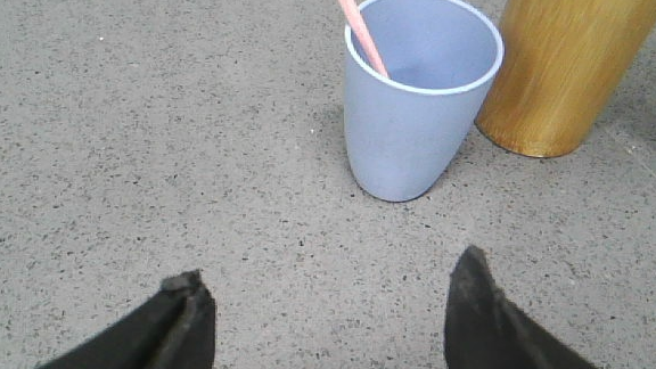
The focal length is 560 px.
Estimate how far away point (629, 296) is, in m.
0.318
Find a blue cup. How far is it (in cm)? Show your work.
Pixel: (408, 122)
Edge pixels: (345, 63), (472, 124)
Apparent size = √((472 - 345)² + (124 - 63)²) = 141 px
True size ≈ 7.3 cm
Depth = focal length · true size / apparent size = 560 · 7.3 / 141 = 29.0 cm
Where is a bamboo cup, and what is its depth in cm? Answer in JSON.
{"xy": [585, 2], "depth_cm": 28.6}
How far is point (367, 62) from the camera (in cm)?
31.1
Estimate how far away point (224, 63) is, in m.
0.411
